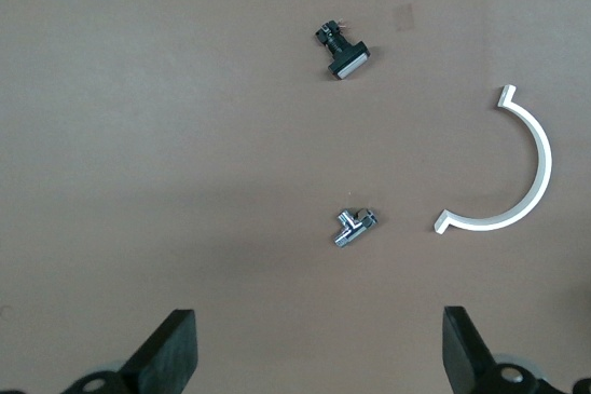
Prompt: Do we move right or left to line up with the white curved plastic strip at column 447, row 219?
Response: Right.

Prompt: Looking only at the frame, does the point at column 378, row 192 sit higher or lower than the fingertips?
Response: Higher.

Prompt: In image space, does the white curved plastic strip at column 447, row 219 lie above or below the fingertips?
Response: Above.

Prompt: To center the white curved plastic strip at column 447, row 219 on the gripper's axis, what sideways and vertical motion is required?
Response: 12.9 cm right, then 4.1 cm down.

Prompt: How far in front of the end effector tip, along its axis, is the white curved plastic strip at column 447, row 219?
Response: About 33.9 cm.

